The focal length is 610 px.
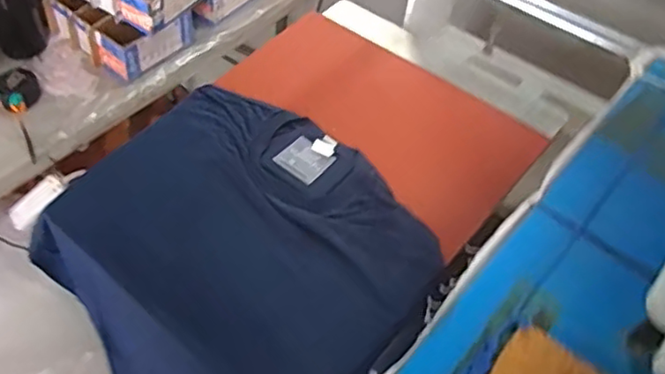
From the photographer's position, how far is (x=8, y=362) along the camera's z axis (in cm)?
98.8

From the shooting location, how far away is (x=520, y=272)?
0.586 meters

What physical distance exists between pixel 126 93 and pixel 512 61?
2.298 feet

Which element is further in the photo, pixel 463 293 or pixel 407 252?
pixel 407 252

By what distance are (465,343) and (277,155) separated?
362 millimetres

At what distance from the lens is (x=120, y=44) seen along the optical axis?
1.028 m

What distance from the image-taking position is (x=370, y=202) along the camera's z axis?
763 millimetres

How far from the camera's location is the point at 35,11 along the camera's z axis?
1086 mm

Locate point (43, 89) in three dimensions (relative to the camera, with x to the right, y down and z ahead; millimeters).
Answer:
(-505, -171, 1013)

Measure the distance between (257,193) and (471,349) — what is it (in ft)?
1.102

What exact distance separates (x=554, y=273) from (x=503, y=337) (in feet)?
0.306

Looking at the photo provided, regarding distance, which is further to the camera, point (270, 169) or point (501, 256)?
point (270, 169)

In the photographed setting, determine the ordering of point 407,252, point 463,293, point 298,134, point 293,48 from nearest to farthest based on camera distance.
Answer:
point 463,293 < point 407,252 < point 298,134 < point 293,48

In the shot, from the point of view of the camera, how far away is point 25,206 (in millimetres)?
1022

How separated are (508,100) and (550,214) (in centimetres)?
35.2

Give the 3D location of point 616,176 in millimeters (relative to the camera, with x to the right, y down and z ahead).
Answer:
(285, -11, 668)

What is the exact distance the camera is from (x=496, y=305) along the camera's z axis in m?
0.558

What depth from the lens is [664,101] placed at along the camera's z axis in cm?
75.5

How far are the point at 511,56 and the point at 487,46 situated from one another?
1.92 inches

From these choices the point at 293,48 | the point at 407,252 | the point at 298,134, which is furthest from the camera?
the point at 293,48

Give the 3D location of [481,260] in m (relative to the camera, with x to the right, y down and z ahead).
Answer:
(0.136, 0.069, 0.595)

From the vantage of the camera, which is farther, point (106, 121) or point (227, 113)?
point (106, 121)

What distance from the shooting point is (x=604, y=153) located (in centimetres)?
69.2
